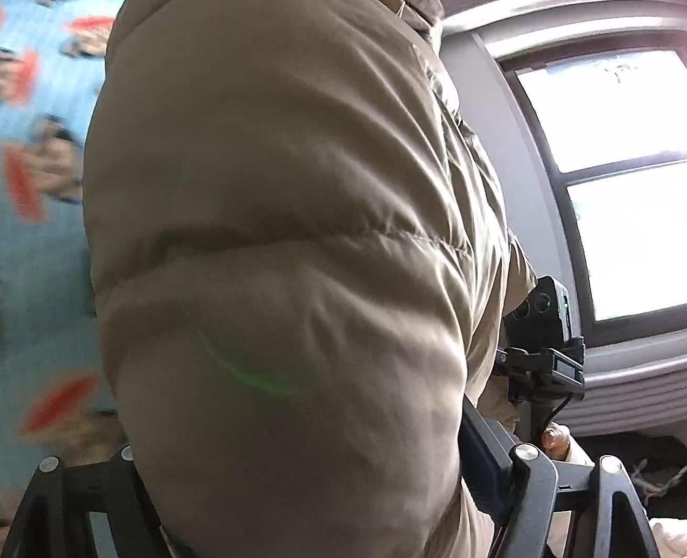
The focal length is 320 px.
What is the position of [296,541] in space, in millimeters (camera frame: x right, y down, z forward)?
(-9, 54, 49)

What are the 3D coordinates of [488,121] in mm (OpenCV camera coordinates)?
(579, -631, 1072)

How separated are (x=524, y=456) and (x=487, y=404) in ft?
0.476

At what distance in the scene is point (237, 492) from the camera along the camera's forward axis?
0.050 metres

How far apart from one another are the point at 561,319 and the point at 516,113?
1203 millimetres

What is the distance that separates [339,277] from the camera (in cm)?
6.0

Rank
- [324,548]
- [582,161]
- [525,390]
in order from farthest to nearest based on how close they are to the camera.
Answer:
[582,161] → [525,390] → [324,548]

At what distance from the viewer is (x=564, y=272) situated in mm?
996

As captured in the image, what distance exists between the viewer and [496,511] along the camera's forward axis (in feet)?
0.215

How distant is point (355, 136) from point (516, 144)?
4.199 ft

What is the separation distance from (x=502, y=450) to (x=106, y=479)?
111mm

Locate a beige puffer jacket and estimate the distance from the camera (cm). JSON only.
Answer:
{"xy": [275, 267], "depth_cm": 5.6}

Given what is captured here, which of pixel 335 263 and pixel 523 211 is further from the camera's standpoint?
pixel 523 211

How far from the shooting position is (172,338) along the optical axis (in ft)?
0.172

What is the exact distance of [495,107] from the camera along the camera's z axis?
3.447 feet

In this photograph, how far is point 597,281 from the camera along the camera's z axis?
38.51 inches

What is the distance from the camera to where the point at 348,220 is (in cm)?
6.3

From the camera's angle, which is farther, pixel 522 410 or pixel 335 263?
pixel 522 410
